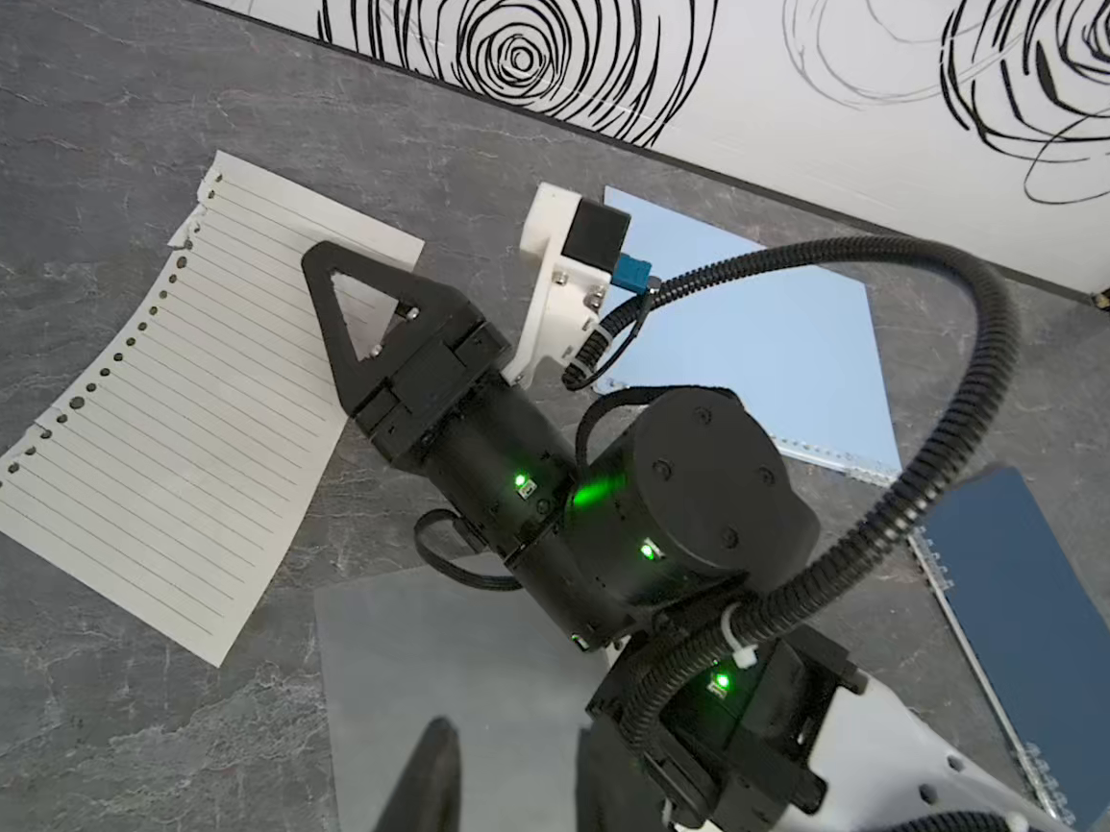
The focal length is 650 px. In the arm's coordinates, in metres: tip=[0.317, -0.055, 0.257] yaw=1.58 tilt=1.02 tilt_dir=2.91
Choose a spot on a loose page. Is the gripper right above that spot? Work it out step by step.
Loose page: at (175, 431)
Spot straight below the gripper: (332, 752)
Offset right in the picture ≈ -0.099 m
Offset up in the picture ≈ 0.138 m
Picture right, in the arm's axes = (cos(yaw), sin(yaw)) = (cos(1.58), sin(1.58)) = (-0.009, 1.000)
Picture up, in the arm's axes = (-sin(yaw), cos(yaw)) = (-1.000, -0.009)
Move = offset right × picture right + offset up × picture up = -0.099 × (-0.009, 1.000) + 0.138 × (-1.000, -0.009) = (-0.137, -0.100) m
Target = tip + move = (0.317, -0.055) + (-0.137, -0.100) = (0.180, -0.155) m
Distance to move = √((-0.137)² + (-0.100)²) = 0.170 m
Lined up (within 0.02 m)? 0.170 ≥ 0.02, so no
